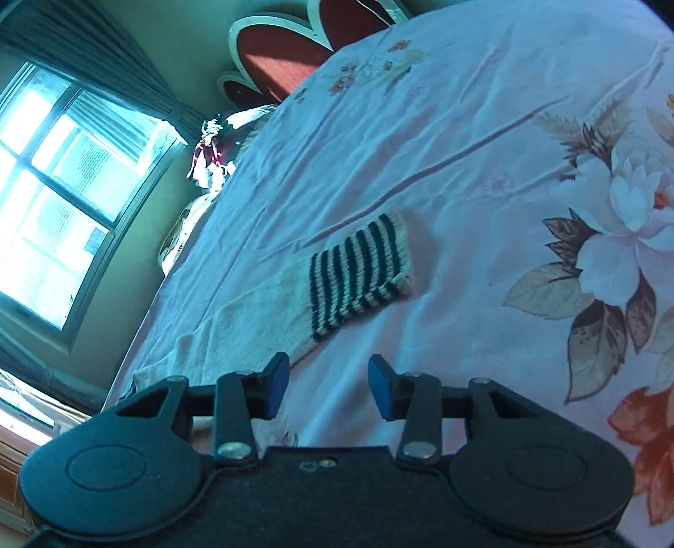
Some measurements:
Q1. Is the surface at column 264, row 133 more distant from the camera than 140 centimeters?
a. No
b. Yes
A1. a

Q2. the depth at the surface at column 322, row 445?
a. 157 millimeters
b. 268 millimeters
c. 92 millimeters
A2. a

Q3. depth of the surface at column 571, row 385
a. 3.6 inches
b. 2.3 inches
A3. a

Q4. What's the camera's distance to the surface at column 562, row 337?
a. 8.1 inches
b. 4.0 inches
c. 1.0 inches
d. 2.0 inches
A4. b

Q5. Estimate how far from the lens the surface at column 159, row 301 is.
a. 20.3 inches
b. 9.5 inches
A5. a

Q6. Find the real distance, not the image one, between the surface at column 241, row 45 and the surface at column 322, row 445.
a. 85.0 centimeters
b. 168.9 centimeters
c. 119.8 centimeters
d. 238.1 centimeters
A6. b

